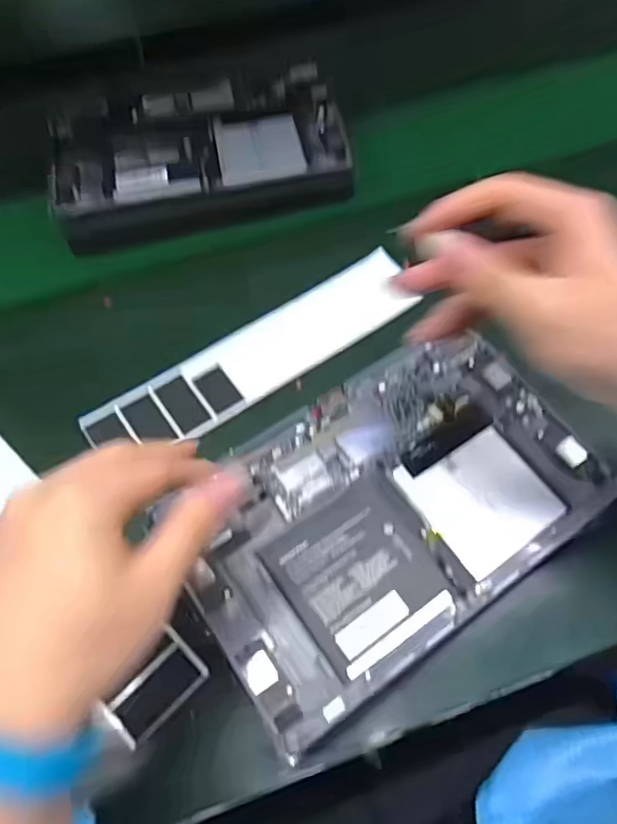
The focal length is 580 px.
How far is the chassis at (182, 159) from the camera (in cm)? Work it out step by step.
Edge pixels: (48, 184), (343, 120)
Real size ≈ 26.9 cm
Size in pixels = √((343 − 48)² + (184 − 120)²) = 302 px
Distance from the camera = focal length × real size / size in pixels = 580 × 26.9 / 302 = 51.7 cm
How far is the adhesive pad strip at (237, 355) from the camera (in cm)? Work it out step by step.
Edge pixels: (91, 445), (398, 271)
Real size ≈ 26.3 cm
Size in pixels = √((398 − 91)² + (445 − 271)²) = 353 px
Distance from the camera = focal length × real size / size in pixels = 580 × 26.3 / 353 = 43.2 cm
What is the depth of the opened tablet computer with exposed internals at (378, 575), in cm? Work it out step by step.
Edge pixels: (219, 648), (534, 391)
Real size ≈ 25.2 cm
Size in pixels = √((534 − 219)² + (648 − 391)²) = 407 px
Distance from the camera = focal length × real size / size in pixels = 580 × 25.2 / 407 = 35.9 cm
